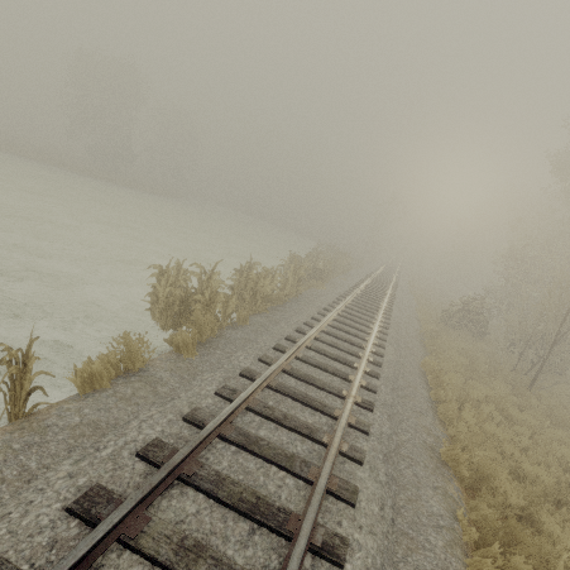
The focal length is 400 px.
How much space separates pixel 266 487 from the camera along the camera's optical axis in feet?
15.3

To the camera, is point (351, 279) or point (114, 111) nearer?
point (351, 279)

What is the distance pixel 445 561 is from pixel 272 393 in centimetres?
348

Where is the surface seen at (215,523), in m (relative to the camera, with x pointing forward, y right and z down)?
(3.89, -0.69, 2.39)

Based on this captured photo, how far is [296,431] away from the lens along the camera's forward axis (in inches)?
237

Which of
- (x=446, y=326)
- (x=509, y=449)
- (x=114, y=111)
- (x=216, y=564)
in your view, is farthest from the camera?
(x=114, y=111)

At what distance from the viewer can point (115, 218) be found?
2447cm

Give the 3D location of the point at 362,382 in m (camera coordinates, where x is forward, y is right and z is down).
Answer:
(8.84, 1.70, 2.18)

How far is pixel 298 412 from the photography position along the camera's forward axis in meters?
6.68

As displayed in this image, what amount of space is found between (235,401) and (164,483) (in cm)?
190

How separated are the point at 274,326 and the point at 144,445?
689 cm

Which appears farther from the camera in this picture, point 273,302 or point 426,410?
point 273,302

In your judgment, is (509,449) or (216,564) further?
(509,449)

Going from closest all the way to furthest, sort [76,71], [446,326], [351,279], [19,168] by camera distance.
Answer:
1. [446,326]
2. [351,279]
3. [19,168]
4. [76,71]

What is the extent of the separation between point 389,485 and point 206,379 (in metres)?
3.32

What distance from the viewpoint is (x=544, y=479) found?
25.5ft

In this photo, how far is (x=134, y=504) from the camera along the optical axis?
3521 mm

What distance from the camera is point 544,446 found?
10159 mm

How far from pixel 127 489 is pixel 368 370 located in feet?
22.4
